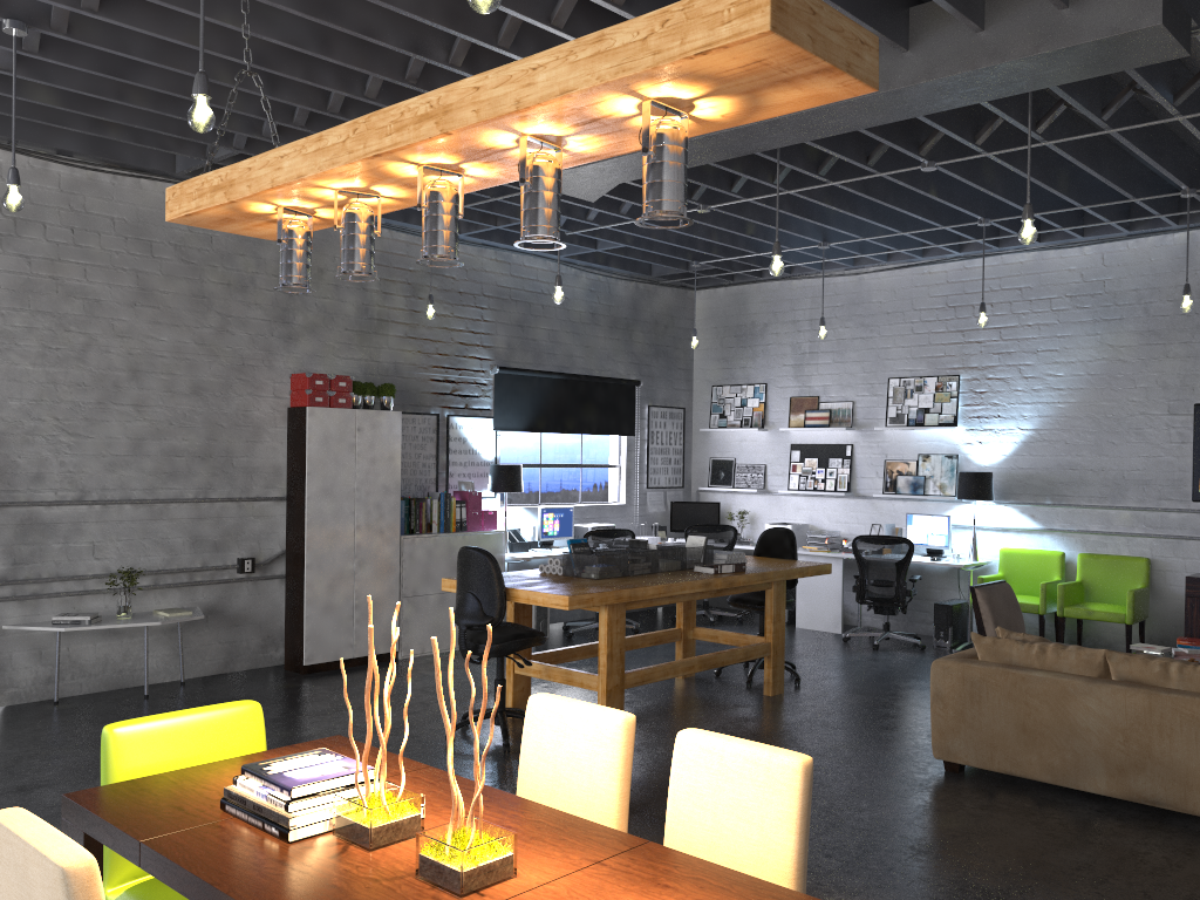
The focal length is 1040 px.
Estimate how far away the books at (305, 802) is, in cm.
264.7
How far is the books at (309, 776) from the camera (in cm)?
264.7
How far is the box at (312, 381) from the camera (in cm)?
807.5
